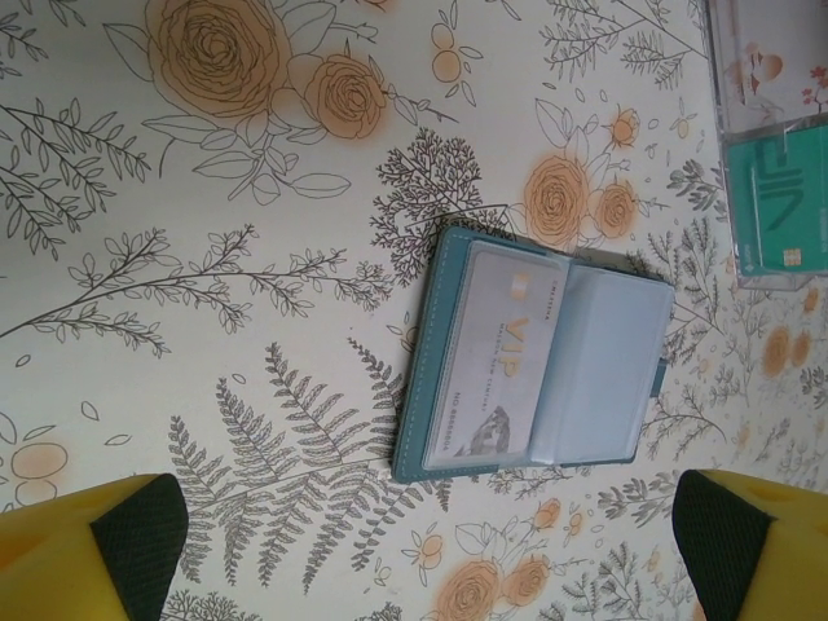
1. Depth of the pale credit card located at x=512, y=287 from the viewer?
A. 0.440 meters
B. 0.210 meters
B.
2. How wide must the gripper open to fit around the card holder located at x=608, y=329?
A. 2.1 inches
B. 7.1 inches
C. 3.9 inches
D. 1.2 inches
C.
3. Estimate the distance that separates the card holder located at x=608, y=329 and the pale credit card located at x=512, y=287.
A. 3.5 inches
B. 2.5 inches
B.
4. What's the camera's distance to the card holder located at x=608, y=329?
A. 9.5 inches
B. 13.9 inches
A.
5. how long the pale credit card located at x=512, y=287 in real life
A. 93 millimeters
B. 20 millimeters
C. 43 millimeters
A.
